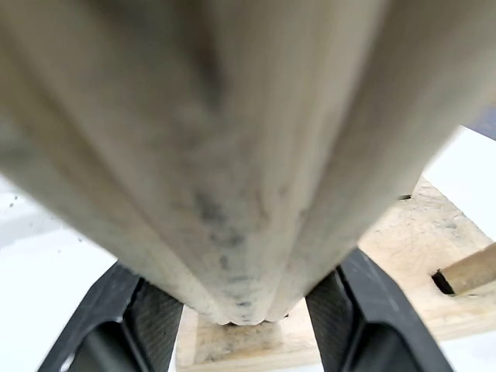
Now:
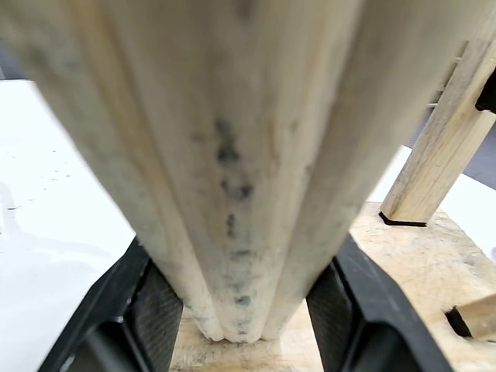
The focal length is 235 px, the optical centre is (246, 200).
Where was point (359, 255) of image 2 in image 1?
on the gripper
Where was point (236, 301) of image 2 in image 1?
moved
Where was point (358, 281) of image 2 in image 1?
on the gripper
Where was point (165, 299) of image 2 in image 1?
on the gripper
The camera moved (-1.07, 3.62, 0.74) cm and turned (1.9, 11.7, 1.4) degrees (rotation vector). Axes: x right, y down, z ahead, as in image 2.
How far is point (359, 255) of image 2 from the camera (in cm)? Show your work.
Match in image 1: it moves with the camera, so can't triangulate
Depth ≈ 6.3 cm
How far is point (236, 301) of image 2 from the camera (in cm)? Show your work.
Match in image 1: it moved, so can't triangulate
Depth ≈ 6.8 cm
